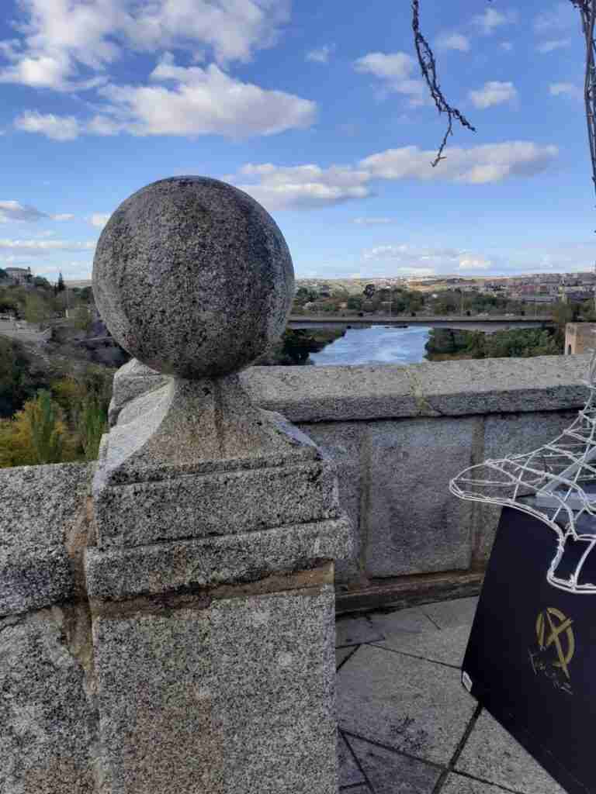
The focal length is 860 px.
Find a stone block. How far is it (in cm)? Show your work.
Position in the image: (212, 559)
Endpoints: (88, 578), (351, 540)
Apparent span = √((351 − 88)² + (578 − 540)²) = 266 px
Real span ≈ 54.2 cm
Depth = focal length × real span ÷ apparent span = 860 × 54.2 ÷ 266 = 175.2 cm
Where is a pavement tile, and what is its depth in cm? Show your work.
Position in the image: (403, 702)
Endpoints: (338, 675), (464, 728)
Apparent span = √((464 − 338)² + (728 − 675)²) = 137 px
Real span ≈ 40.4 cm
Depth = focal length × real span ÷ apparent span = 860 × 40.4 ÷ 137 = 253.6 cm
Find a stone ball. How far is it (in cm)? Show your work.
Position in the image: (193, 277)
Endpoints: (125, 201), (261, 353)
Apparent span = √((261 − 125)² + (353 − 201)²) = 204 px
Real span ≈ 39.9 cm
Depth = focal length × real span ÷ apparent span = 860 × 39.9 ÷ 204 = 168.2 cm
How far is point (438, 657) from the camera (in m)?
2.779
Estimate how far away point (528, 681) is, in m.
2.298
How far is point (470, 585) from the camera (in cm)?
314.0
